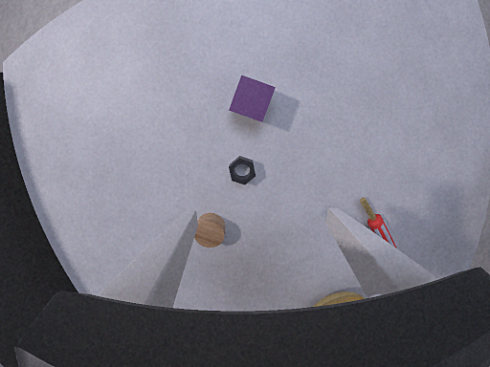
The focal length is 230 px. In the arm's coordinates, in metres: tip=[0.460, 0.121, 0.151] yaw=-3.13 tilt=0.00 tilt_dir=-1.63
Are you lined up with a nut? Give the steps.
Nut: pixel (238, 177)
Spot straight below the gripper: (253, 163)
Error right in the image ≈ -0.017 m
Error up in the image ≈ -0.013 m
Image right, in the arm's axes = (cos(yaw), sin(yaw)) = (cos(-3.13), sin(-3.13)) = (-1.000, -0.012)
Image up, in the arm's axes = (-sin(yaw), cos(yaw)) = (0.012, -1.000)
Move = error right × image right + error up × image up = -0.017 × (-1.000, -0.012) + (-0.013) × (0.012, -1.000) = (0.017, 0.013) m
Target = tip + move = (0.460, 0.121) + (0.017, 0.013) = (0.477, 0.134) m
Length of the move = √(0.017² + 0.013²) = 0.021 m
Lined up (within 0.02 m)? 0.021 ≥ 0.02, so no
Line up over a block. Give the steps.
Block: pixel (252, 98)
Spot straight below the gripper: (253, 163)
Error right in the image ≈ -0.003 m
Error up in the image ≈ 0.068 m
Image right, in the arm's axes = (cos(yaw), sin(yaw)) = (cos(-3.13), sin(-3.13)) = (-1.000, -0.012)
Image up, in the arm's axes = (-sin(yaw), cos(yaw)) = (0.012, -1.000)
Move = error right × image right + error up × image up = -0.003 × (-1.000, -0.012) + 0.068 × (0.012, -1.000) = (0.004, -0.068) m
Target = tip + move = (0.460, 0.121) + (0.004, -0.068) = (0.464, 0.053) m
Length of the move = √(0.004² + (-0.068)²) = 0.068 m
Lined up before moving (within 0.02 m)? 0.068 ≥ 0.02, so no
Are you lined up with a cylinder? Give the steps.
Cylinder: pixel (210, 230)
Spot straight below the gripper: (253, 163)
Error right in the image ≈ -0.050 m
Error up in the image ≈ -0.070 m
Image right, in the arm's axes = (cos(yaw), sin(yaw)) = (cos(-3.13), sin(-3.13)) = (-1.000, -0.012)
Image up, in the arm's axes = (-sin(yaw), cos(yaw)) = (0.012, -1.000)
Move = error right × image right + error up × image up = -0.050 × (-1.000, -0.012) + (-0.070) × (0.012, -1.000) = (0.049, 0.071) m
Target = tip + move = (0.460, 0.121) + (0.049, 0.071) = (0.509, 0.192) m
Length of the move = √(0.049² + 0.071²) = 0.086 m
Lined up (within 0.02 m)? 0.086 ≥ 0.02, so no
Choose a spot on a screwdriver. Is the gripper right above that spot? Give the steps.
Screwdriver: pixel (377, 223)
Spot straight below the gripper: (253, 163)
Error right in the image ≈ 0.154 m
Error up in the image ≈ -0.070 m
Image right, in the arm's axes = (cos(yaw), sin(yaw)) = (cos(-3.13), sin(-3.13)) = (-1.000, -0.012)
Image up, in the arm's axes = (-sin(yaw), cos(yaw)) = (0.012, -1.000)
Move = error right × image right + error up × image up = 0.154 × (-1.000, -0.012) + (-0.070) × (0.012, -1.000) = (-0.155, 0.068) m
Target = tip + move = (0.460, 0.121) + (-0.155, 0.068) = (0.305, 0.189) m
Length of the move = √((-0.155)² + 0.068²) = 0.169 m
Lined up (within 0.02 m)? 0.169 ≥ 0.02, so no
